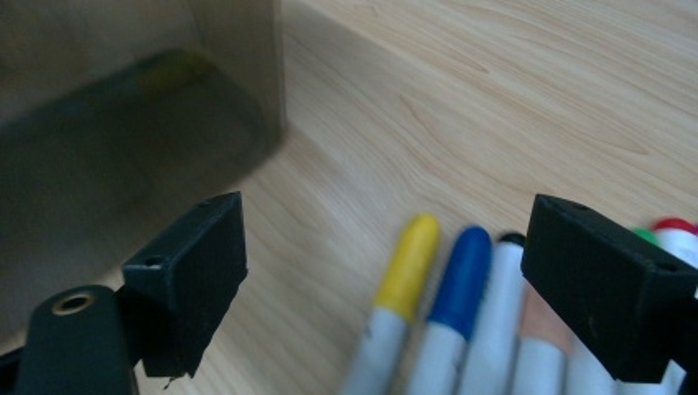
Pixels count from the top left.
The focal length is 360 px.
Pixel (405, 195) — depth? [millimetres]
176 millimetres.
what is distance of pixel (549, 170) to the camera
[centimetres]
18.5 centimetres.
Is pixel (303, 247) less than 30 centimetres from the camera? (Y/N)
Y.
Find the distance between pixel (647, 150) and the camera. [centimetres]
19.3 centimetres.
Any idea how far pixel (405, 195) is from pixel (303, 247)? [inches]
2.2 inches.
